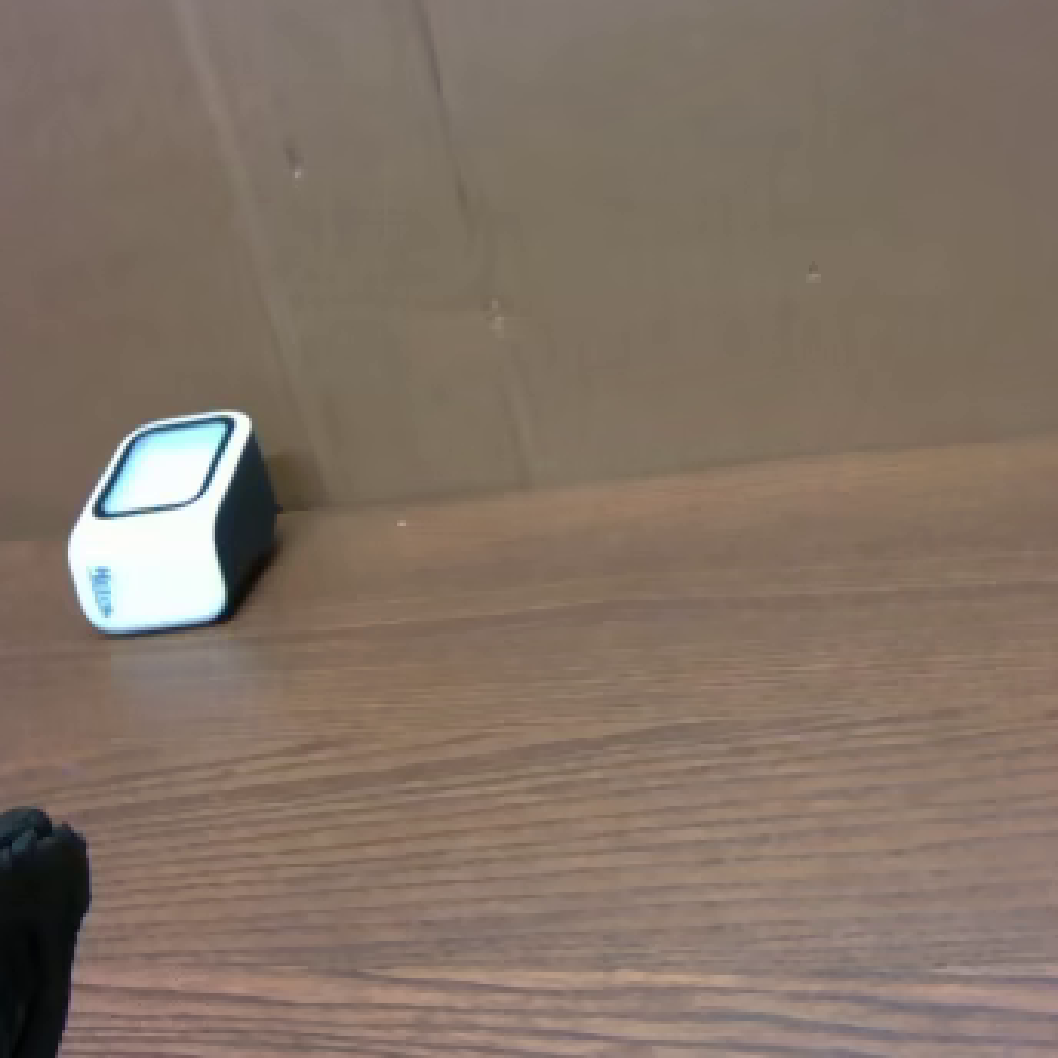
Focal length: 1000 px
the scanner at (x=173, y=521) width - 12 cm
